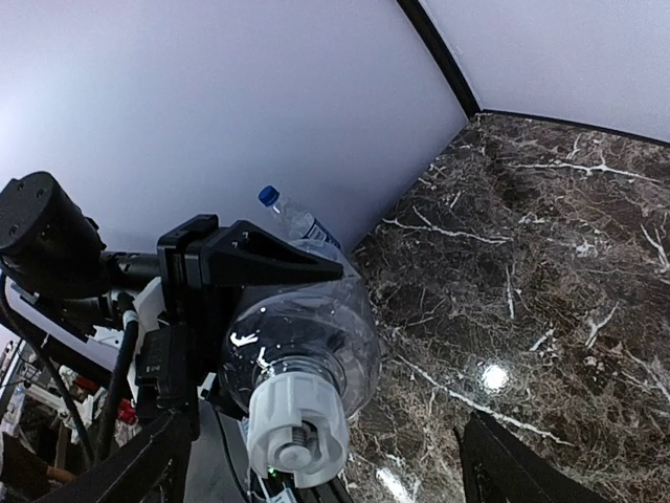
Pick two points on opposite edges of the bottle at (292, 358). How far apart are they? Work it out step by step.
Actual span ≈ 6.7 cm
Edge pixels: (228, 333), (372, 389)
Span in pixels = √((372 − 228)² + (389 − 333)²) = 155 px
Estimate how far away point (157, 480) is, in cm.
7.3
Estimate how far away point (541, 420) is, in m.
0.320
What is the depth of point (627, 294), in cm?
32.6
